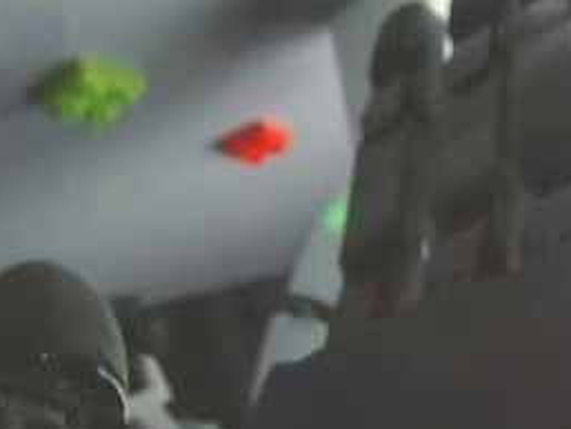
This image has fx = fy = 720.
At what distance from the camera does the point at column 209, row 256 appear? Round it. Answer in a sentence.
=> The point at column 209, row 256 is at a depth of 26 inches.
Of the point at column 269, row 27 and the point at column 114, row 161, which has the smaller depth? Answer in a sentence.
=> Between the point at column 114, row 161 and the point at column 269, row 27, the nearer to the camera turns out to be the point at column 269, row 27.
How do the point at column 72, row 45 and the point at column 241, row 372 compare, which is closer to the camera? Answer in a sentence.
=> Of the point at column 72, row 45 and the point at column 241, row 372, the shallower in depth is the point at column 72, row 45.
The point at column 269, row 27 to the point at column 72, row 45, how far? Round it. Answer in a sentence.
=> The vector from the point at column 269, row 27 to the point at column 72, row 45 has a length of 3 inches.
